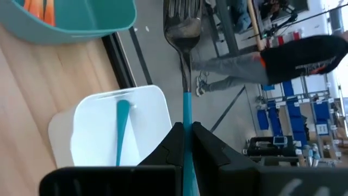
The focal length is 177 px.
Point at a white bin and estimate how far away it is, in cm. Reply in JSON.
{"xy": [98, 125], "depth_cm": 25.4}
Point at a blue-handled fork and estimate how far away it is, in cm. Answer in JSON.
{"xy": [183, 32], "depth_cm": 11.1}
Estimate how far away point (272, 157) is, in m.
3.315
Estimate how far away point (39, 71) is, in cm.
20.8
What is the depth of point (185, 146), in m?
0.091
